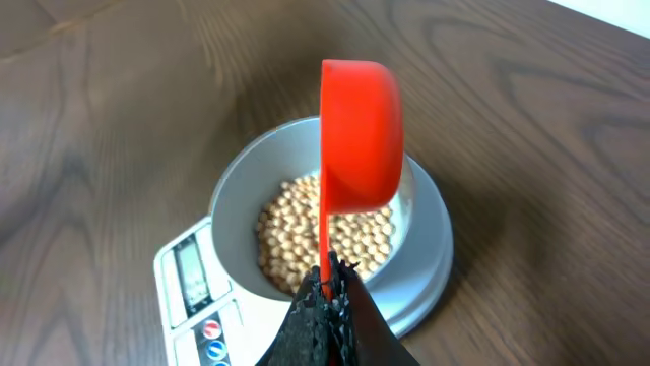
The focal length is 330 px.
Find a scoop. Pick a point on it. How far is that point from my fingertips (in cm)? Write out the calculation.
Where the fingertips would meet: at (321, 302), depth ≈ 9.5 cm
Scoop: at (362, 131), depth ≈ 10.2 cm
Ahead = object depth − fingertip depth = 10.2 − 9.5 = 0.7 cm
Right of the fingertips ≈ 1.3 cm
Down from the fingertips ≈ -5.0 cm
Straight-line distance = √(ahead² + right² + down²) = √(0.7² + 1.3² + (-5.0)²) = 5.2 cm
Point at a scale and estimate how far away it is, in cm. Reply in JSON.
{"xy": [221, 321], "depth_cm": 22.6}
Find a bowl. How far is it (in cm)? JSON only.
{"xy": [280, 157], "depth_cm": 23.0}
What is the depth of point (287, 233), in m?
0.215
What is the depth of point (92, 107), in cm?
48.9
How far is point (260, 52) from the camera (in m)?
0.445
